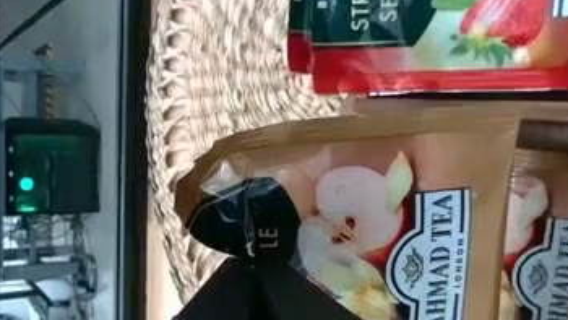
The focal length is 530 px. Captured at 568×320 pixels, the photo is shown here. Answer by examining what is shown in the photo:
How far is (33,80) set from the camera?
2744 millimetres

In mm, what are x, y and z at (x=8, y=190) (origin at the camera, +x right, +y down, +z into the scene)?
(-1262, 139, 2254)

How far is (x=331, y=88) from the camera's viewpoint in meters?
0.14

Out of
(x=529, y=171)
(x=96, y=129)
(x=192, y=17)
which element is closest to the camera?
(x=529, y=171)

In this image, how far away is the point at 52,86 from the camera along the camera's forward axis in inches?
112.45

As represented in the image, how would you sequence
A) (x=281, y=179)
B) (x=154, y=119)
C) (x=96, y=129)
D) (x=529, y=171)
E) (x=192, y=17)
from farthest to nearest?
(x=96, y=129)
(x=154, y=119)
(x=192, y=17)
(x=529, y=171)
(x=281, y=179)

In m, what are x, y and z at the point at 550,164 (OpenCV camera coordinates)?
(0.059, 0.001, 0.128)

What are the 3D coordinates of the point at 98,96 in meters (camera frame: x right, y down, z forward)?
(-0.917, -0.313, 2.507)

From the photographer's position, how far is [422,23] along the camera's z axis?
5.18 inches

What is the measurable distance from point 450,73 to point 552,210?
0.04 m

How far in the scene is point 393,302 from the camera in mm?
114

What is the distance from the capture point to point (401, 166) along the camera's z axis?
0.364 ft

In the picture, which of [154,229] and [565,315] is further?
[154,229]

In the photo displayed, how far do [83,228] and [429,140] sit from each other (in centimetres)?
276.3

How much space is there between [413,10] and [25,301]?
3.25 m

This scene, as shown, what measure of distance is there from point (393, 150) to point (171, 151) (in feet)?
0.88

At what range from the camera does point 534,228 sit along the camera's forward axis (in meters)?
0.13

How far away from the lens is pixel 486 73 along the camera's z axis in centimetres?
13.2

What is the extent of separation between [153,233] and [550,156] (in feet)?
0.99

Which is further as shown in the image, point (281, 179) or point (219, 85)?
point (219, 85)

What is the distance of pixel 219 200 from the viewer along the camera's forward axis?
0.341 feet

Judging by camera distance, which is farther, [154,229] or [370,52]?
[154,229]

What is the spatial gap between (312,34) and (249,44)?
161 millimetres
